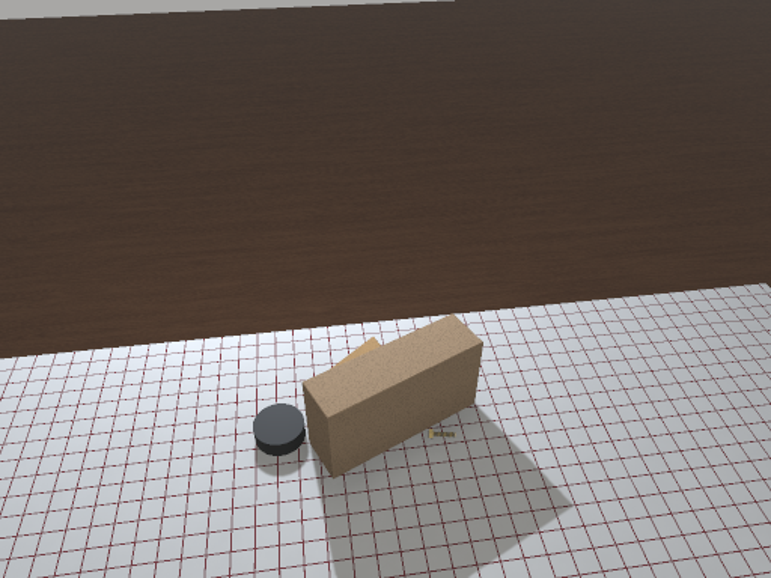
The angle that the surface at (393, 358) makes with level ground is 0°.
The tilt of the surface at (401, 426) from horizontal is 90°.
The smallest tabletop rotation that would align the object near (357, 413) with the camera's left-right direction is 33°.
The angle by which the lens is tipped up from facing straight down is 50°.
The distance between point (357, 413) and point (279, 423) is 0.119 meters.
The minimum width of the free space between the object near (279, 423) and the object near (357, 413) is 0.007 meters.
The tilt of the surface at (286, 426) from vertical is 90°.
